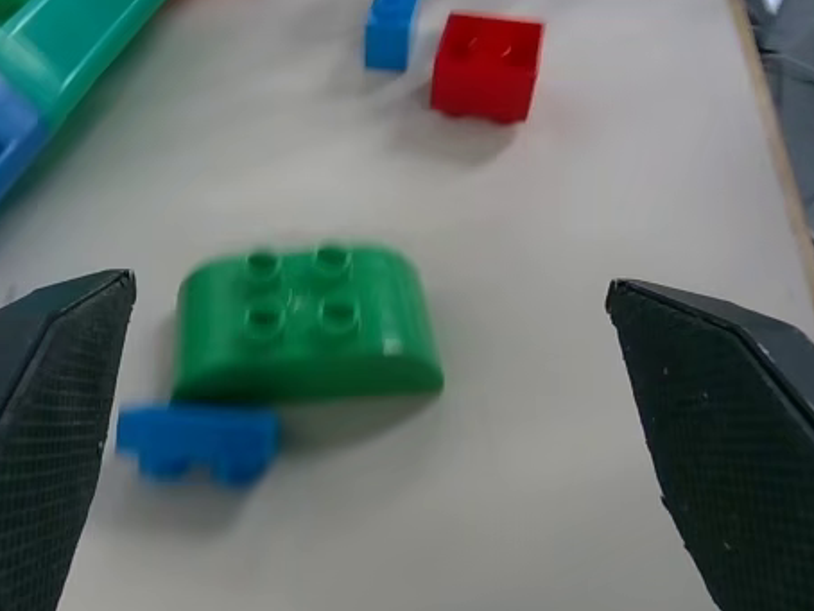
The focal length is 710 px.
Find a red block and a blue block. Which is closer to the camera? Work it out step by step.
Red block: pixel (486, 68), depth ≈ 21.7 cm
Blue block: pixel (389, 27), depth ≈ 24.0 cm
Compare the depths: 21.7 < 24.0
Answer: red block
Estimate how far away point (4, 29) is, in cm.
19.5
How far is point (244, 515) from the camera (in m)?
0.14
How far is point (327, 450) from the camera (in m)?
0.15
